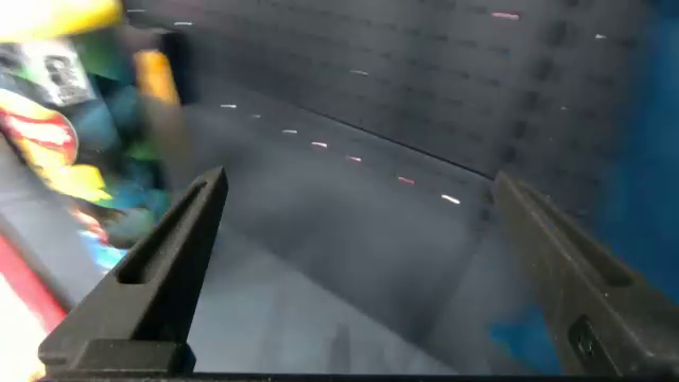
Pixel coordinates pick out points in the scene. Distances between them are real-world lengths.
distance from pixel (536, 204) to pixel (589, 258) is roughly 2.2 centimetres
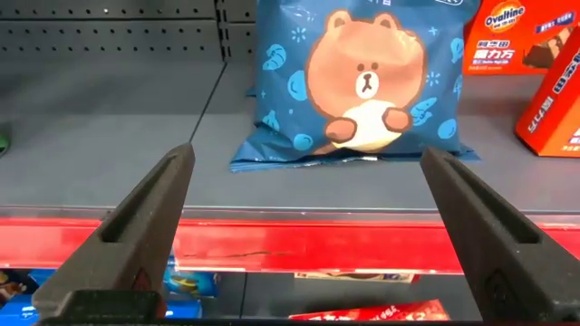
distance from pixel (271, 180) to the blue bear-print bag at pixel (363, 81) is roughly 9.6 centimetres
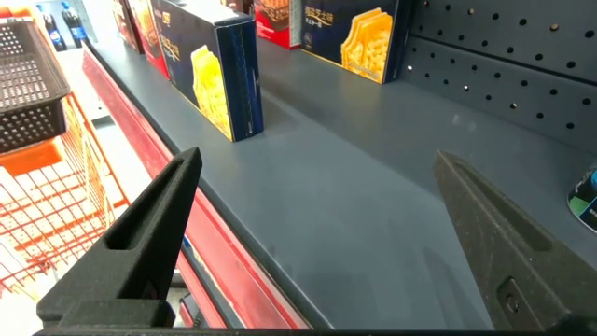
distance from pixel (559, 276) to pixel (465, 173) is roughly 4.3 centimetres
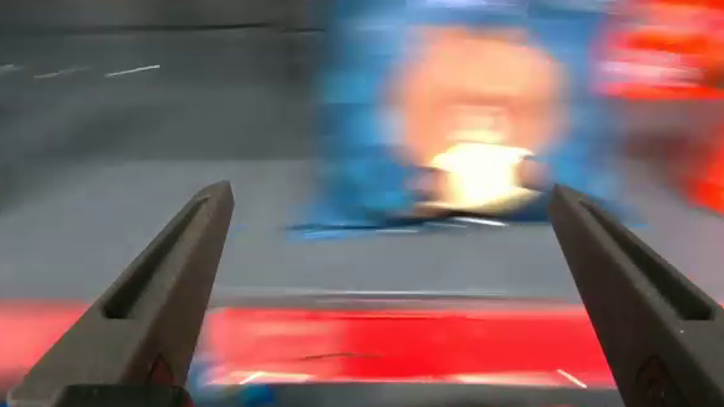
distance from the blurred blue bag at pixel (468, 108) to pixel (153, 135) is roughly 25.3 centimetres
